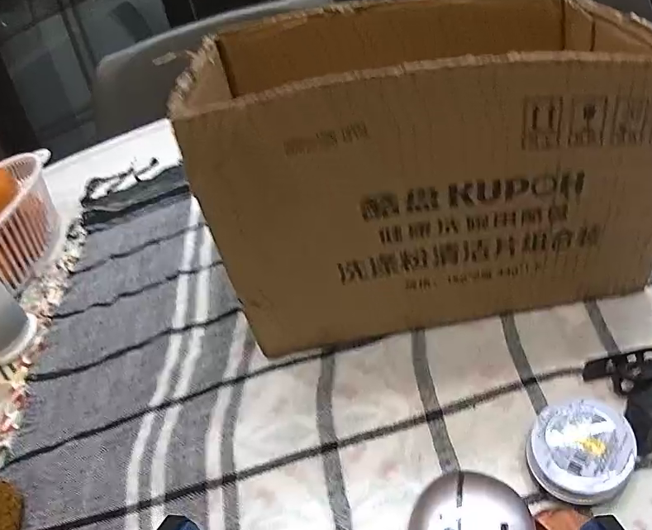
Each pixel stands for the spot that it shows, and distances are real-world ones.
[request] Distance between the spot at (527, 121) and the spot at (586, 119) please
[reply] About 0.027 m
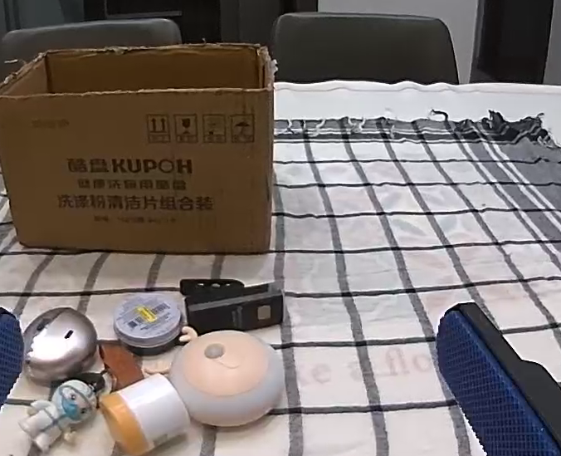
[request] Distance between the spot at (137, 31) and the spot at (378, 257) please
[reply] About 0.628 m
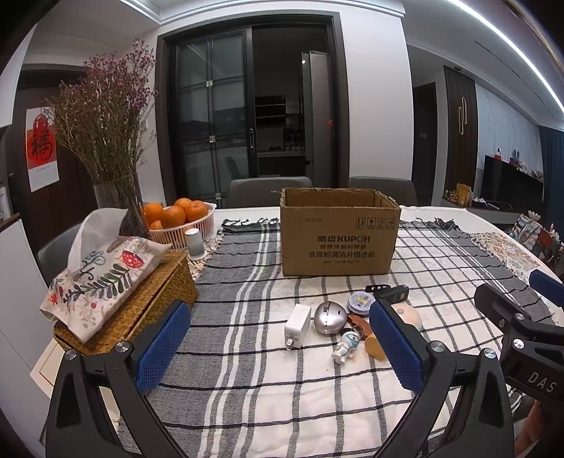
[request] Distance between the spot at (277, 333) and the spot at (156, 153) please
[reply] About 1.844 m
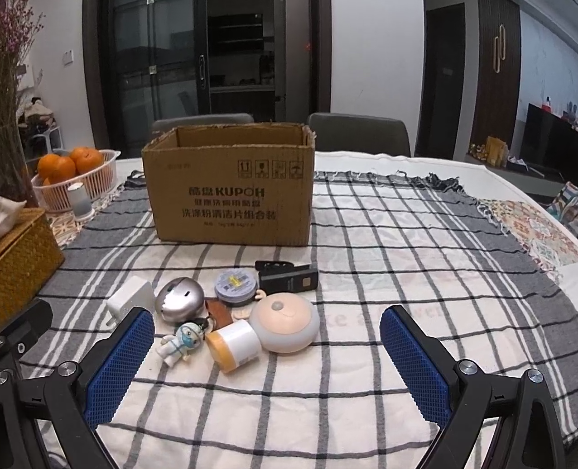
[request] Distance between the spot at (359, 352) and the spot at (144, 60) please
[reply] About 1.899 m
